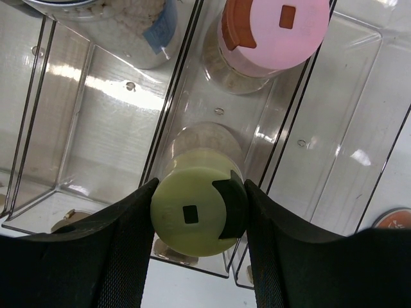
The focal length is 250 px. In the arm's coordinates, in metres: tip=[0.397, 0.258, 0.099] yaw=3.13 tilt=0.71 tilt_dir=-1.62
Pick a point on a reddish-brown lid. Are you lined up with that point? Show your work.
Reddish-brown lid: at (393, 221)
Spot straight below the gripper: (201, 184)
Error right in the image ~ 0.183 m
Error up in the image ~ -0.059 m
Image right, in the arm's axes = (cos(yaw), sin(yaw)) = (cos(3.13), sin(3.13)) = (-1.000, 0.012)
Image up, in the arm's axes = (-sin(yaw), cos(yaw)) = (-0.012, -1.000)
Move = error right * image right + error up * image up = 0.183 * (-1.000, 0.012) + (-0.059) * (-0.012, -1.000) = (-0.182, 0.061) m
New position = tip + move = (0.397, 0.258) + (-0.182, 0.061) = (0.215, 0.319) m
Distance to move = sqrt((-0.182)**2 + 0.061**2) = 0.192 m
Lined up (within 0.02 m)? 0.192 >= 0.02, so no
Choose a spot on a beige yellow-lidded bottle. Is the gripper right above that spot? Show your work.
Beige yellow-lidded bottle: at (187, 218)
Spot straight below the gripper: (201, 184)
Error right in the image ~ -0.006 m
Error up in the image ~ -0.007 m
Image right, in the arm's axes = (cos(yaw), sin(yaw)) = (cos(3.13), sin(3.13)) = (-1.000, 0.012)
Image up, in the arm's axes = (-sin(yaw), cos(yaw)) = (-0.012, -1.000)
Move = error right * image right + error up * image up = -0.006 * (-1.000, 0.012) + (-0.007) * (-0.012, -1.000) = (0.006, 0.007) m
New position = tip + move = (0.397, 0.258) + (0.006, 0.007) = (0.403, 0.265) m
Distance to move = sqrt(0.006**2 + 0.007**2) = 0.009 m
Lined up (within 0.02 m)? 0.009 < 0.02, so yes
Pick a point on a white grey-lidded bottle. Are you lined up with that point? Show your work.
White grey-lidded bottle: at (122, 26)
Spot straight below the gripper: (201, 184)
Error right in the image ~ -0.033 m
Error up in the image ~ 0.079 m
Image right, in the arm's axes = (cos(yaw), sin(yaw)) = (cos(3.13), sin(3.13)) = (-1.000, 0.012)
Image up, in the arm's axes = (-sin(yaw), cos(yaw)) = (-0.012, -1.000)
Move = error right * image right + error up * image up = -0.033 * (-1.000, 0.012) + 0.079 * (-0.012, -1.000) = (0.032, -0.079) m
New position = tip + move = (0.397, 0.258) + (0.032, -0.079) = (0.429, 0.179) m
Distance to move = sqrt(0.032**2 + (-0.079)**2) = 0.085 m
Lined up (within 0.02 m)? 0.085 >= 0.02, so no
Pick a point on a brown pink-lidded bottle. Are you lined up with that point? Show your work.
Brown pink-lidded bottle: at (273, 29)
Spot straight below the gripper: (201, 184)
Error right in the image ~ 0.032 m
Error up in the image ~ 0.079 m
Image right, in the arm's axes = (cos(yaw), sin(yaw)) = (cos(3.13), sin(3.13)) = (-1.000, 0.012)
Image up, in the arm's axes = (-sin(yaw), cos(yaw)) = (-0.012, -1.000)
Move = error right * image right + error up * image up = 0.032 * (-1.000, 0.012) + 0.079 * (-0.012, -1.000) = (-0.033, -0.079) m
New position = tip + move = (0.397, 0.258) + (-0.033, -0.079) = (0.364, 0.179) m
Distance to move = sqrt((-0.033)**2 + (-0.079)**2) = 0.086 m
Lined up (within 0.02 m)? 0.086 >= 0.02, so no
